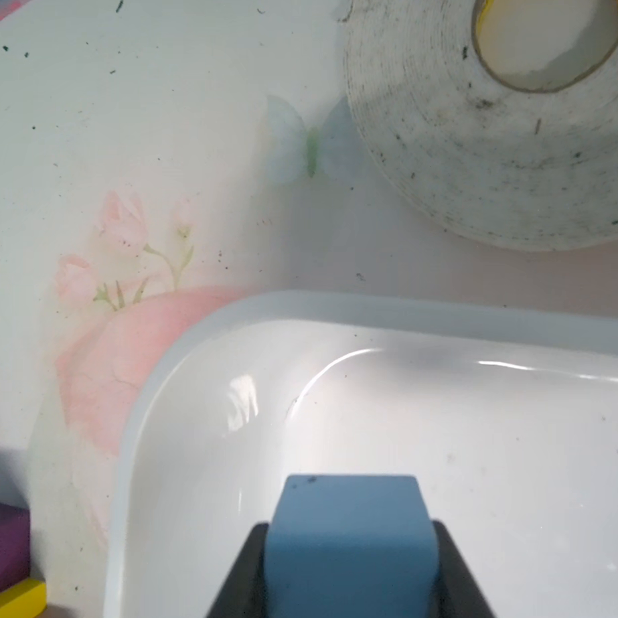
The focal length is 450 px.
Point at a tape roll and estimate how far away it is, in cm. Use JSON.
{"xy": [536, 171], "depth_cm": 13.1}
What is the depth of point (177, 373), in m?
0.11
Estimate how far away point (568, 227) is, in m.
0.13
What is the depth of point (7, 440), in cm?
22.8
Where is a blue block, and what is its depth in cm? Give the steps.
Location: (353, 559)
Endpoints: (264, 572), (438, 572)
Size in pixels = 438 − 264 = 174 px
True size ≈ 2.9 cm
Depth = focal length × true size / size in pixels = 450 × 2.9 / 174 = 7.5 cm
